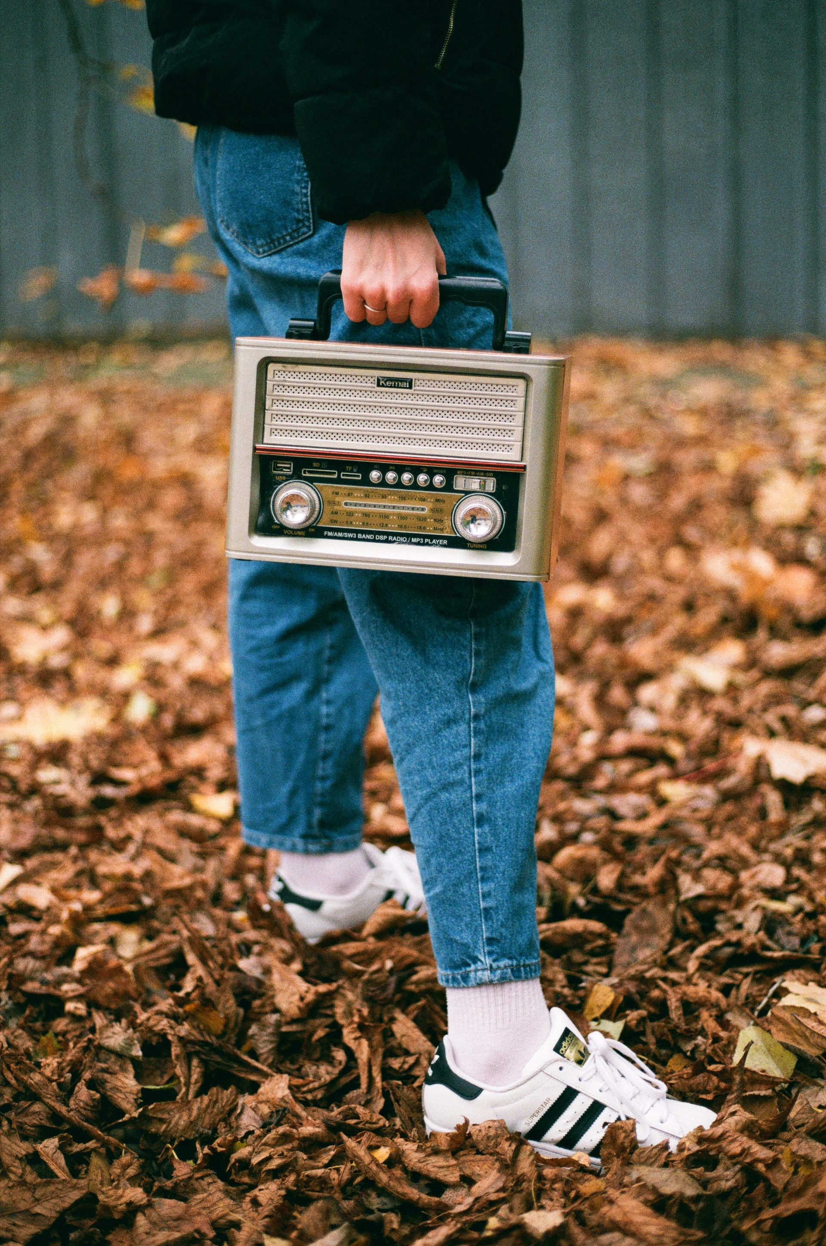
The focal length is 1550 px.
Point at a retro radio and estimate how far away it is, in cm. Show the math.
Pixel: (399, 448)
Edge pixels: (232, 445), (561, 452)
Apparent size = sqrt((561 - 232)^2 + (452 - 445)^2) = 329 px
Physical size: about 27.1 cm
Distance = focal length * physical size / apparent size = 1550 * 27.1 / 329 = 127.7 cm
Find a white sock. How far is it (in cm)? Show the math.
Pixel: (496, 1028)
Edge pixels: (461, 1072), (537, 978)
Apparent size = sqrt((537 - 461)^2 + (1072 - 978)^2) = 121 px
Physical size: about 10.2 cm
Distance = focal length * physical size / apparent size = 1550 * 10.2 / 121 = 130.7 cm
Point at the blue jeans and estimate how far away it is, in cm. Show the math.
Pixel: (383, 619)
Edge pixels: (277, 140), (463, 981)
Apparent size = sqrt((463 - 277)^2 + (981 - 140)^2) = 861 px
Physical size: about 73.1 cm
Distance = focal length * physical size / apparent size = 1550 * 73.1 / 861 = 131.6 cm
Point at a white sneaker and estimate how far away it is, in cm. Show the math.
Pixel: (565, 1096)
Edge pixels: (423, 1088), (714, 1113)
Apparent size = sqrt((714 - 423)^2 + (1113 - 1088)^2) = 292 px
Physical size: about 25.0 cm
Distance = focal length * physical size / apparent size = 1550 * 25.0 / 292 = 132.7 cm
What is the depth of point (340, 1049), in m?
1.505
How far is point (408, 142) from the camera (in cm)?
117.9
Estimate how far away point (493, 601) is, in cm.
129.1
